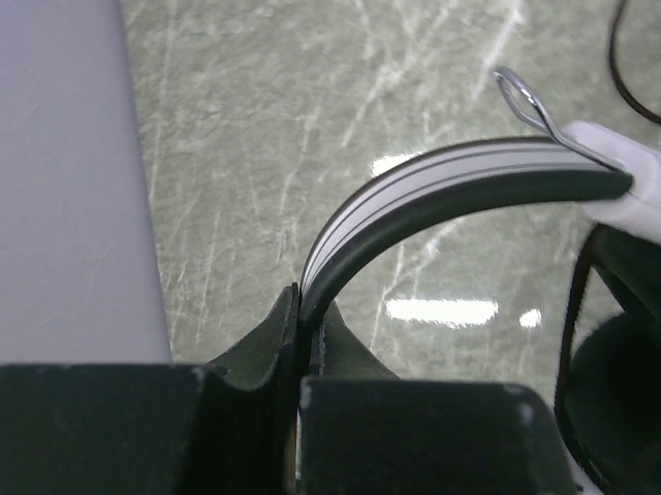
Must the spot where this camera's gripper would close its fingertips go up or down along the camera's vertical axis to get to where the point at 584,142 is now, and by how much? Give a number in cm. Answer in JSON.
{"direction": "up", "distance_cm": 4.4}

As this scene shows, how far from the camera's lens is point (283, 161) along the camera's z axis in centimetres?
43.6

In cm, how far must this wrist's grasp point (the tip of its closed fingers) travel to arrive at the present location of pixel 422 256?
24.2

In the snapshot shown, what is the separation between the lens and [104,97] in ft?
1.715

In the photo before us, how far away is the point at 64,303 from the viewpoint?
47.4 centimetres

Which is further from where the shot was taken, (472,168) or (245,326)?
(245,326)

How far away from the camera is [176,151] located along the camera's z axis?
51.9 cm

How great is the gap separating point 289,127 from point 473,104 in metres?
0.186

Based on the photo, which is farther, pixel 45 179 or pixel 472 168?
pixel 45 179

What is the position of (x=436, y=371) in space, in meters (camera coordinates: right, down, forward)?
(0.102, 0.116, 0.383)

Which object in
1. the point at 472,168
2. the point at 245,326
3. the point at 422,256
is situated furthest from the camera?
the point at 245,326

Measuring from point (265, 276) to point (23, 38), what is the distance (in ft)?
1.247

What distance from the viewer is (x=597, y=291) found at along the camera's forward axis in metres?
0.306

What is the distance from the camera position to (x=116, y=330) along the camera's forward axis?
0.527 metres

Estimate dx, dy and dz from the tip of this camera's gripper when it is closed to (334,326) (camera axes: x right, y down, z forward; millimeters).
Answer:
(7, 3, -40)

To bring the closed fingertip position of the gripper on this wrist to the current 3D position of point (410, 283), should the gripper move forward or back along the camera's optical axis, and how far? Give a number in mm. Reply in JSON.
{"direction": "forward", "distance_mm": 234}

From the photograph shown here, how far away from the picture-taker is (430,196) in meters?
0.095

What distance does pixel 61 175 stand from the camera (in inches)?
18.74

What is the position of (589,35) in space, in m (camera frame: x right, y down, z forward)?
(0.186, -0.154, 0.286)

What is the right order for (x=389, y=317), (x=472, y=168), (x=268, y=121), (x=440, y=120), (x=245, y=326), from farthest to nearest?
(x=245, y=326) → (x=268, y=121) → (x=389, y=317) → (x=440, y=120) → (x=472, y=168)

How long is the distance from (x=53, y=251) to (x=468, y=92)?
47.5 centimetres

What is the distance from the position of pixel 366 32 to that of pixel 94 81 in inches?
14.33

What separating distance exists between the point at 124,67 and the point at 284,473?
2.012ft

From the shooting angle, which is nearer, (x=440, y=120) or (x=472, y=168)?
(x=472, y=168)

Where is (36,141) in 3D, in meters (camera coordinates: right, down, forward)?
(-0.333, -0.124, 0.455)

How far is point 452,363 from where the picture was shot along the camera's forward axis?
1.226ft

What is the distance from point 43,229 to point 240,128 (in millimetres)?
253
